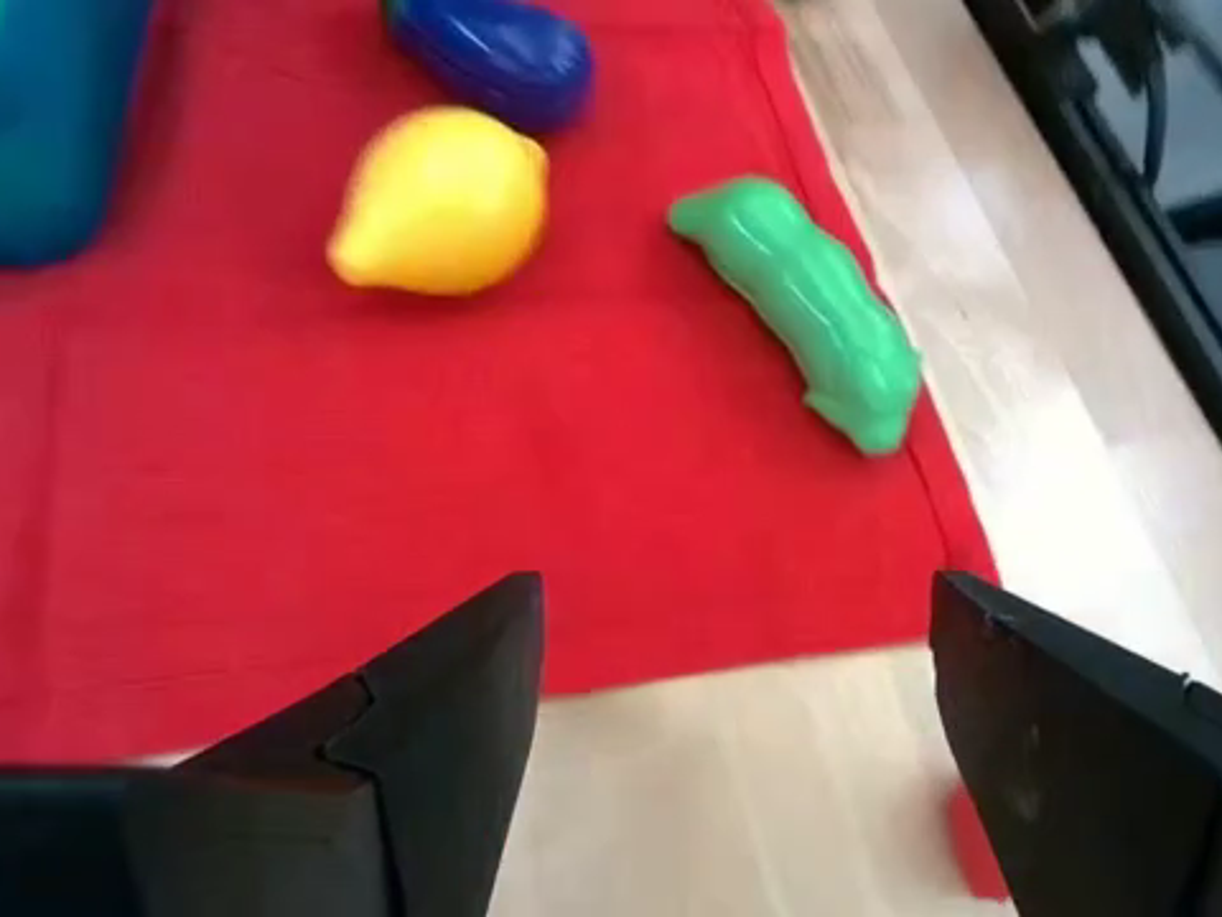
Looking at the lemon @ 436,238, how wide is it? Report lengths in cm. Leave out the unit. 4.5
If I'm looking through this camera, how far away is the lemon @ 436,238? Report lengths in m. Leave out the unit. 0.191
